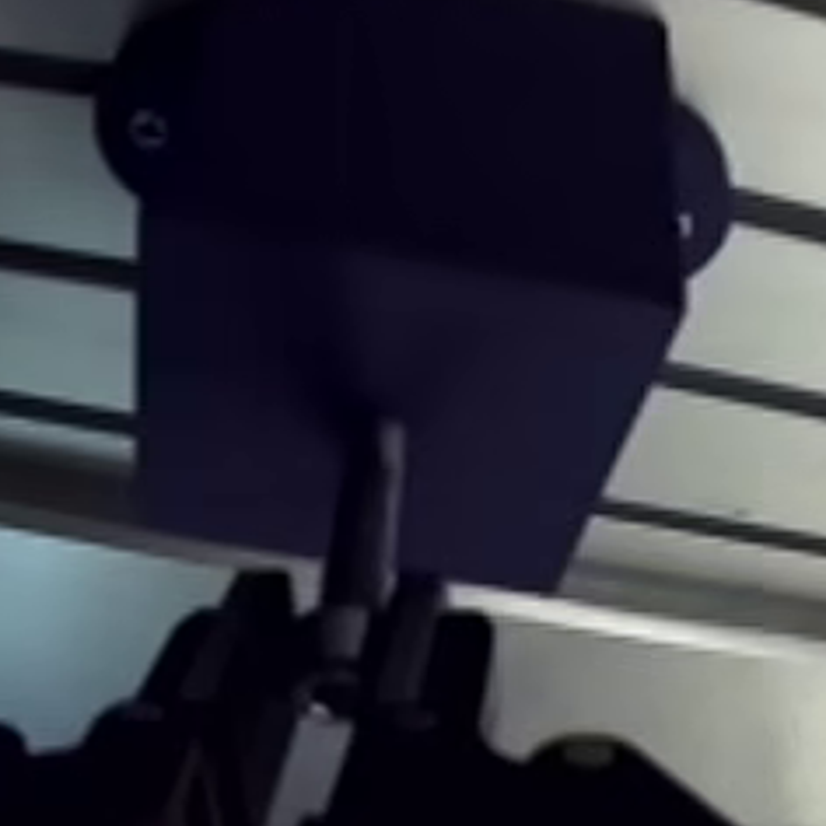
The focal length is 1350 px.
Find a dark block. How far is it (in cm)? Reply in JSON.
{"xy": [386, 124], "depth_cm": 18.5}
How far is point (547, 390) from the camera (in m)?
0.192
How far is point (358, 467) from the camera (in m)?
0.192
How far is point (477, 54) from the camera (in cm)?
20.0
